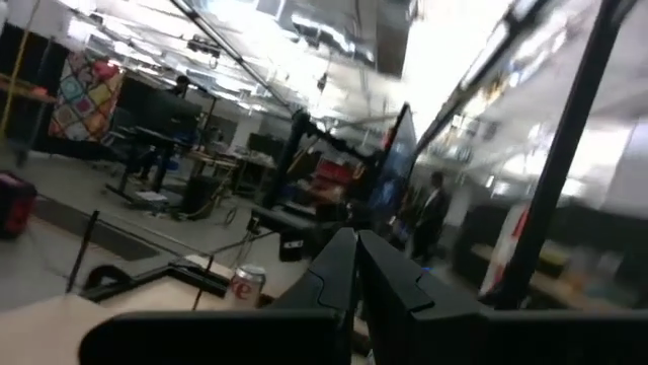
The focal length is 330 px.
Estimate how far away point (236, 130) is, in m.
5.17
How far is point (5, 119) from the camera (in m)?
3.40
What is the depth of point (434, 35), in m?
3.47
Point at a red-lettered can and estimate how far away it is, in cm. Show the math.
Position in the image: (244, 282)
Endpoints: (230, 281), (260, 291)
Size in the image = √((260 − 230)² + (291 − 281)²) = 32 px
Actual size ≈ 6.2 cm
Distance = focal length × actual size ÷ size in the image = 330 × 6.2 ÷ 32 = 63.9 cm
